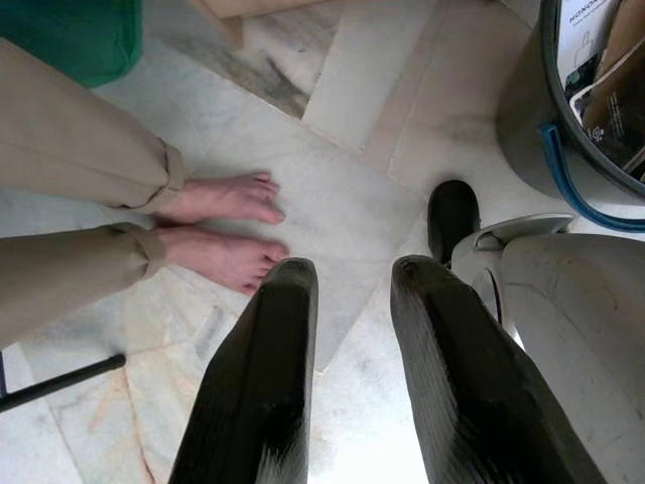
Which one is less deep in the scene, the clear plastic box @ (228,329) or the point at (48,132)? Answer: I can't find the clear plastic box in this picture.
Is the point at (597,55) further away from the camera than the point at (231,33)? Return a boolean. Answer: False
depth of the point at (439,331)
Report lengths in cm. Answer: The distance between the lens and the point at (439,331) is 6.7 centimeters.
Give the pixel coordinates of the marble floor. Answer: (333,212)
